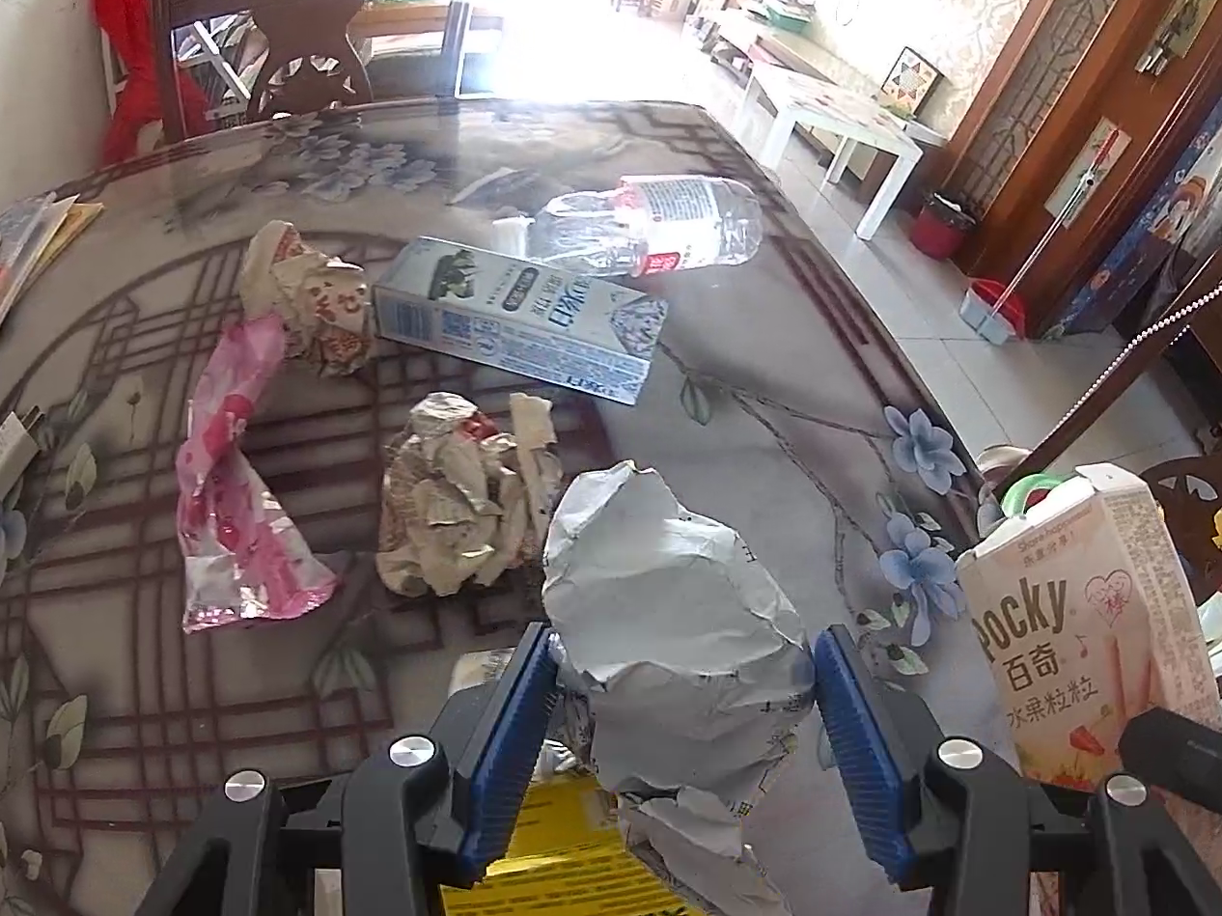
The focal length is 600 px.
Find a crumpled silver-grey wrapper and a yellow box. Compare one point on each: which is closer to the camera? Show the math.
Crumpled silver-grey wrapper: pixel (679, 635), depth ≈ 10.6 cm
Yellow box: pixel (572, 886), depth ≈ 14.1 cm
Depths: 10.6 < 14.1
Answer: crumpled silver-grey wrapper
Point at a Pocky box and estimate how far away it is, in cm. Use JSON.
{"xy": [1084, 625], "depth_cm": 14.1}
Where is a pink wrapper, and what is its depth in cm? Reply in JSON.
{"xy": [235, 481], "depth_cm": 19.5}
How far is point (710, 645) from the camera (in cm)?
10.6
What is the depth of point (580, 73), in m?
2.41
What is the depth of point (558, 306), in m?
0.28
